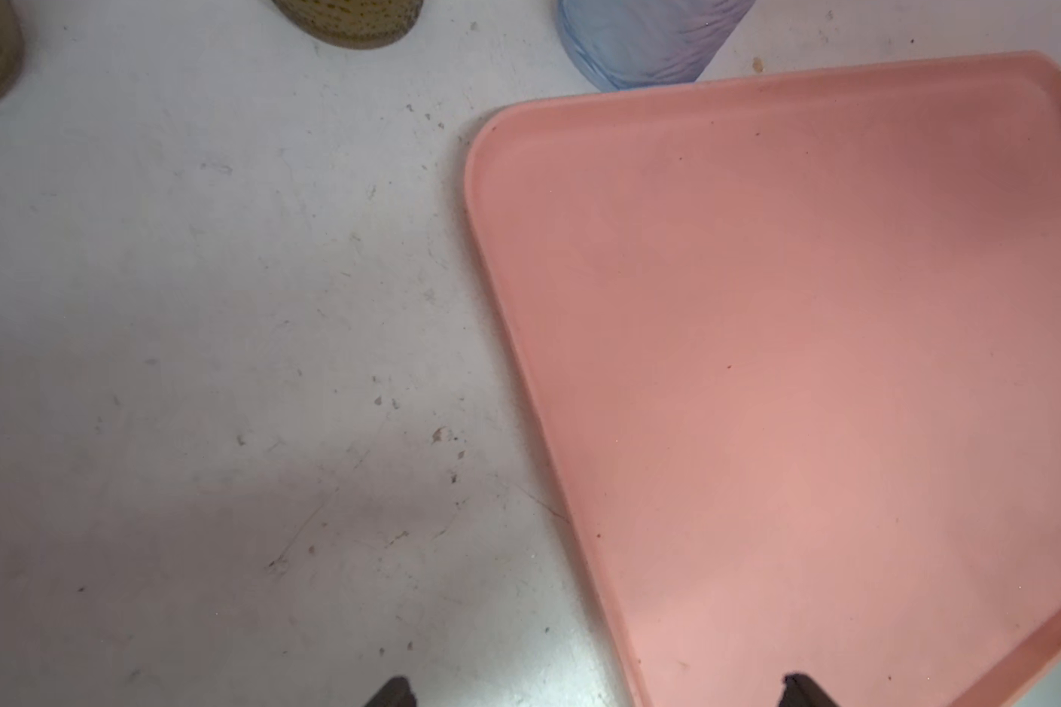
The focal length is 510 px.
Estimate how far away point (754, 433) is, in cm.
20.1
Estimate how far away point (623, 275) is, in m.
0.192
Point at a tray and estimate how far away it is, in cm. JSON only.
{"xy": [873, 426], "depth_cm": 22.3}
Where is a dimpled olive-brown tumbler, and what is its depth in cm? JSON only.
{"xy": [355, 12], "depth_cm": 15.7}
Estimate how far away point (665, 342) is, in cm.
19.3
